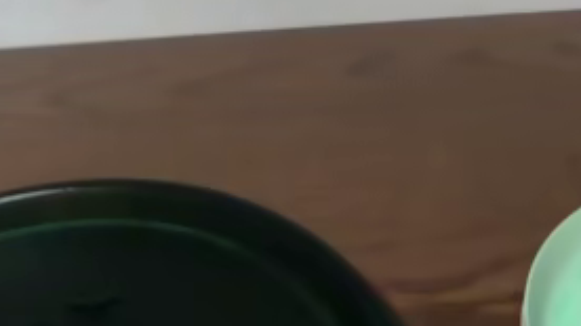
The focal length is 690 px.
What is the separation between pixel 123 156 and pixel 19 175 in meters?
0.069

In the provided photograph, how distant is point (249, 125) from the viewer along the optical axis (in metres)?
0.494

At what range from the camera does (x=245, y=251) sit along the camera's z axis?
352 mm

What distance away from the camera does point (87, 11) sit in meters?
0.644

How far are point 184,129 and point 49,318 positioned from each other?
197 millimetres

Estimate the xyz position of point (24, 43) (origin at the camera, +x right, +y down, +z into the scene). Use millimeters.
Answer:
(-257, -117, 666)

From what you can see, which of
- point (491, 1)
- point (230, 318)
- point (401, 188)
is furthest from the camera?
point (491, 1)

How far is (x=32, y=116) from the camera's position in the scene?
54.0 centimetres

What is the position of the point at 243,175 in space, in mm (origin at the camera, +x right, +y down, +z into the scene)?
(-30, 7, 440)

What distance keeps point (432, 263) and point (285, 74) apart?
25.2cm

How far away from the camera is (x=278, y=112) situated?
0.504 meters

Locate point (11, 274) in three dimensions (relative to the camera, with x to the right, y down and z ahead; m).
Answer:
(-0.141, 0.056, 0.356)

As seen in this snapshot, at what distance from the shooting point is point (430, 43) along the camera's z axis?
580 millimetres

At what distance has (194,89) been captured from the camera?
55.2 cm

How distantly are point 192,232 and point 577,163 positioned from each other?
236 mm

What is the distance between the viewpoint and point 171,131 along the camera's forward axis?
49.7cm

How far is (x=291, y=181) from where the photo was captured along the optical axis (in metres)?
0.429

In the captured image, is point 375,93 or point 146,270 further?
point 375,93

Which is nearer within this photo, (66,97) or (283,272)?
(283,272)

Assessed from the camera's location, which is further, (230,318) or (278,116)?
(278,116)

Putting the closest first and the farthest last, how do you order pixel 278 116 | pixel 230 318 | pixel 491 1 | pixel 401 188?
pixel 230 318 → pixel 401 188 → pixel 278 116 → pixel 491 1

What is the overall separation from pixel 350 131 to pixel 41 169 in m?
0.213

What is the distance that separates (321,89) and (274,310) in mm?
246
